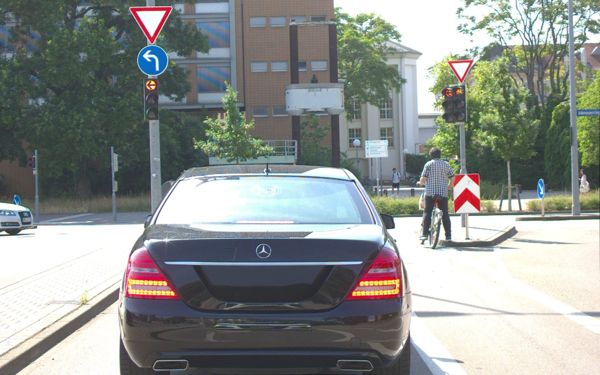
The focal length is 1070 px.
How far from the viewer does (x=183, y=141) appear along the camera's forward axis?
202 feet

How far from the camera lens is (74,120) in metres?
58.1

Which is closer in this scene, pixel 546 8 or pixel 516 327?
pixel 516 327

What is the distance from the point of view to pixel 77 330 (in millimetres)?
9614

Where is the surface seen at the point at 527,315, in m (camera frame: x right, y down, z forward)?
(2.41, 1.37, 11.25)

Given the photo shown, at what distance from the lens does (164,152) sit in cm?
6053

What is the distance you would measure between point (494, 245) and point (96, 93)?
43225 millimetres

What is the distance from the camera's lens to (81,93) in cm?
6002

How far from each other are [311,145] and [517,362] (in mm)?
62666

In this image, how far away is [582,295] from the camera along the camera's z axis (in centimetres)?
1286

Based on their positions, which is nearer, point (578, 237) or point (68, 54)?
point (578, 237)

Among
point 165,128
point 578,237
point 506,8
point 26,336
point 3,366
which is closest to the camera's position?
point 3,366

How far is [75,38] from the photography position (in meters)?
57.5

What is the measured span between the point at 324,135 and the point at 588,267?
194 feet

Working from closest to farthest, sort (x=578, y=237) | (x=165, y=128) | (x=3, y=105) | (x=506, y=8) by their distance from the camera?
(x=578, y=237) → (x=3, y=105) → (x=165, y=128) → (x=506, y=8)

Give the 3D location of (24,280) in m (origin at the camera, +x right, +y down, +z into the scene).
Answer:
(-3.76, 1.32, 14.73)

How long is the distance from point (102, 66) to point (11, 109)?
213 inches

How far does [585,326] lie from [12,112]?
49851 mm

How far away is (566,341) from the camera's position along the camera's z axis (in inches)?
371

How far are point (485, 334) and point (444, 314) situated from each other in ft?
4.11

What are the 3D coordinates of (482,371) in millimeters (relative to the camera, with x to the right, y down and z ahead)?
(1386, 1402, 8035)

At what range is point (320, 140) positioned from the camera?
70.9 m

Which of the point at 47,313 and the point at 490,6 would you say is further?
the point at 490,6
